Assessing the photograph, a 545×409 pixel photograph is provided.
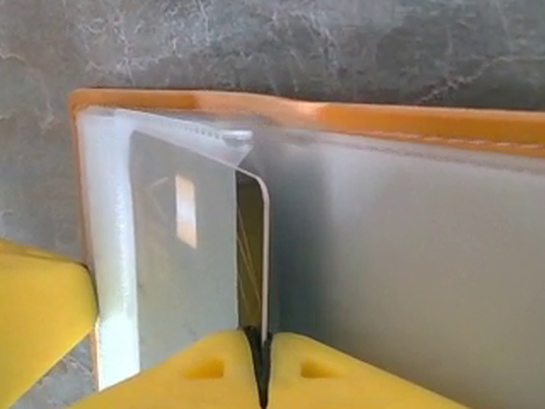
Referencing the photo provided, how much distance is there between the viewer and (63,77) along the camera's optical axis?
0.569 ft

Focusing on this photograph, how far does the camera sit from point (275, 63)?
114 millimetres

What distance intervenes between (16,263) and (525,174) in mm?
113

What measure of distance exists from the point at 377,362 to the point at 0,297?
3.22 inches

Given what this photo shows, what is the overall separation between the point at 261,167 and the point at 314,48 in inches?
0.84

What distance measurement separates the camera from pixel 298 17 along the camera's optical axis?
4.21 inches

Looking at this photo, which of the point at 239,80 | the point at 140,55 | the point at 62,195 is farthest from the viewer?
the point at 62,195

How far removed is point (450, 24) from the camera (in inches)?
3.43

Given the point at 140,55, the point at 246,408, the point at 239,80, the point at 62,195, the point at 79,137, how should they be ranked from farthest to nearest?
the point at 62,195 > the point at 79,137 > the point at 140,55 > the point at 239,80 > the point at 246,408

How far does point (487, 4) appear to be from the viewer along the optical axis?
0.082 meters

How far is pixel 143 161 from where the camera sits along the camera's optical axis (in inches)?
5.46

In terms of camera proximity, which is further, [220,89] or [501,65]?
[220,89]

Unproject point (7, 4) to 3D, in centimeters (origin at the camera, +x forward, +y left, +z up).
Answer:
(19.1, 7.9, 5.9)

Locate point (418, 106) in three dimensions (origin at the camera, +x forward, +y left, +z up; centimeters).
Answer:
(9.4, -2.1, 1.4)

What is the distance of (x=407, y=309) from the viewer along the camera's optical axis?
93mm

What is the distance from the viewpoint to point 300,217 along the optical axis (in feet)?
0.348

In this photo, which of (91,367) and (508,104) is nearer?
(508,104)

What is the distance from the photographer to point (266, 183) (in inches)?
4.29

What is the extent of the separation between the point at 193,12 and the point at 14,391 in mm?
86

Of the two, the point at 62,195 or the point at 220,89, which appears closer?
the point at 220,89

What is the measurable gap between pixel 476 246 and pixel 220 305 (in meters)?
0.049

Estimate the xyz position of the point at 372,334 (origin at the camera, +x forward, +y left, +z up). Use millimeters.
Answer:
(99, -14, -19)
